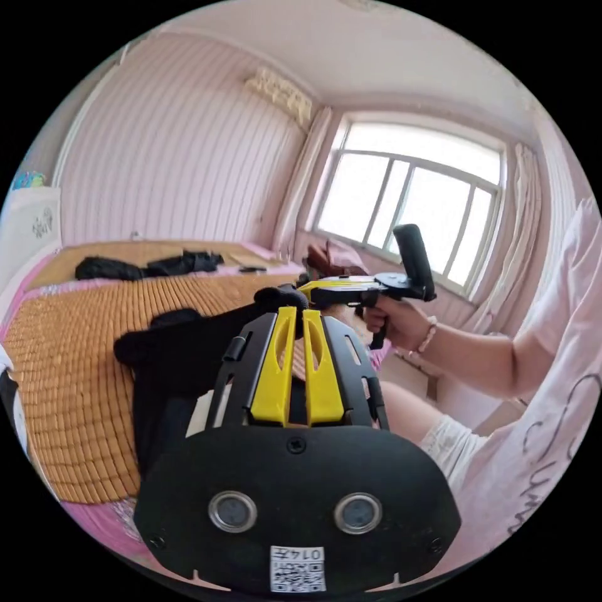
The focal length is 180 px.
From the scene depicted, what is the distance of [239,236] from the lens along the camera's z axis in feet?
7.902

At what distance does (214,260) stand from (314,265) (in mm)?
831

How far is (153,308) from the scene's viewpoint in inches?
24.26

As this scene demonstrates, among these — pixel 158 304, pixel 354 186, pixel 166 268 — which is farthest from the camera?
pixel 354 186

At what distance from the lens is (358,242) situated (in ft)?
7.526

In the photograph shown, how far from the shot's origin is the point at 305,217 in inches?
101.44

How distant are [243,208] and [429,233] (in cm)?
248.8

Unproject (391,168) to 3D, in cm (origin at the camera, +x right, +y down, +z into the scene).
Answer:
(121.3, -187.1, 177.4)

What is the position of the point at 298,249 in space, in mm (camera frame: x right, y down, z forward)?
(-58, -923, 2745)

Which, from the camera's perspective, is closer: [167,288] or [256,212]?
[167,288]

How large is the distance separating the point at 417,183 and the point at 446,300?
59.73 inches

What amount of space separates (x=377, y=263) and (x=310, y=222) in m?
1.288

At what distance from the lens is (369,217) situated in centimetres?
216.6

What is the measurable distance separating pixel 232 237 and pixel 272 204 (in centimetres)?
83.4

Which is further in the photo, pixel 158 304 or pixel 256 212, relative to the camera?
pixel 256 212

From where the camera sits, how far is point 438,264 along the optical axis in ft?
5.541

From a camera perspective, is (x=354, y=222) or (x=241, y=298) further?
(x=354, y=222)

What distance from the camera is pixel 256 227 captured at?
8.350ft

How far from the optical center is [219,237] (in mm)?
2178

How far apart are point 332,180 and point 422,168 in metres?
1.379

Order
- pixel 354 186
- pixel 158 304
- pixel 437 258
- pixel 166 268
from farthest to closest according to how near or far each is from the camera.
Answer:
pixel 354 186, pixel 437 258, pixel 166 268, pixel 158 304

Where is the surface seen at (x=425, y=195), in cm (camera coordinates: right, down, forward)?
(153.7, -139.1, 161.6)

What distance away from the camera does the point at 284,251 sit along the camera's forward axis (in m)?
2.735
